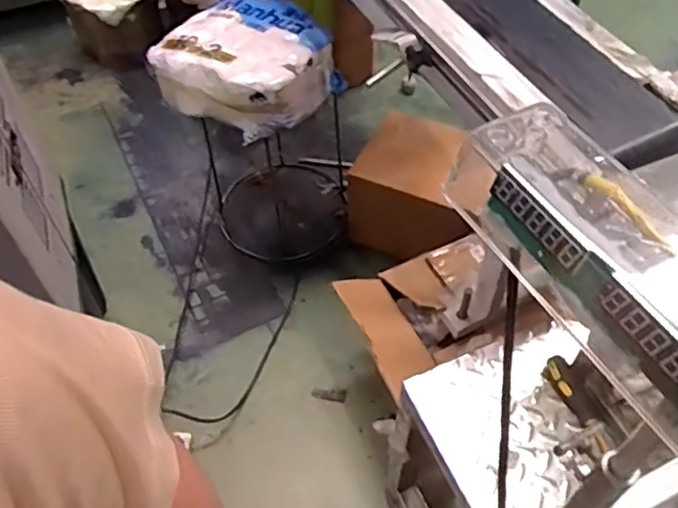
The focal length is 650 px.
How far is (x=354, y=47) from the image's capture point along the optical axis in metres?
1.938

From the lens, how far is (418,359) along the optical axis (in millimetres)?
1240

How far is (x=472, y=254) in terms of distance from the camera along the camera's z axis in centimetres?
140.2

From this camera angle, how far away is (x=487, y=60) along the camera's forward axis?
3.361 ft

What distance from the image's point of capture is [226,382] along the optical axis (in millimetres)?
1506

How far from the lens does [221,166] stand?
1.911 meters

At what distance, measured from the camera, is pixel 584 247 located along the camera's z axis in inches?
12.75

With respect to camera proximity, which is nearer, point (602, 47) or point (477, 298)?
point (602, 47)

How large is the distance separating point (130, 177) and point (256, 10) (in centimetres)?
69.3

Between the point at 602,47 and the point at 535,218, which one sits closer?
the point at 535,218

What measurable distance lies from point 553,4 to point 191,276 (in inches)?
41.82

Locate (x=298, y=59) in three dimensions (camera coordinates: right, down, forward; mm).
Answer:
(-84, -403, 1350)

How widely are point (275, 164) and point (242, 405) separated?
769mm

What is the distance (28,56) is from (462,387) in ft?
6.609

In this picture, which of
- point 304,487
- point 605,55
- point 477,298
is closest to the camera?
point 605,55

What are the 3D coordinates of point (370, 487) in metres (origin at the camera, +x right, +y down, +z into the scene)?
(0.065, 0.480, 1.347)

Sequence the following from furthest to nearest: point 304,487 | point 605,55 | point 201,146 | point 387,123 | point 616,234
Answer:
point 201,146, point 387,123, point 304,487, point 605,55, point 616,234

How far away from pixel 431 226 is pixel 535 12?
684 mm

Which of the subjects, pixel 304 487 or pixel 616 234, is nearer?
pixel 616 234

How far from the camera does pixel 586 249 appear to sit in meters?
0.324

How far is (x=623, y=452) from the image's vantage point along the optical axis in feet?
1.468

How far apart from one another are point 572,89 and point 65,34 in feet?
6.094

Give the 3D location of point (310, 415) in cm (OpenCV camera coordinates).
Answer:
(-6.3, 35.8, 145.4)
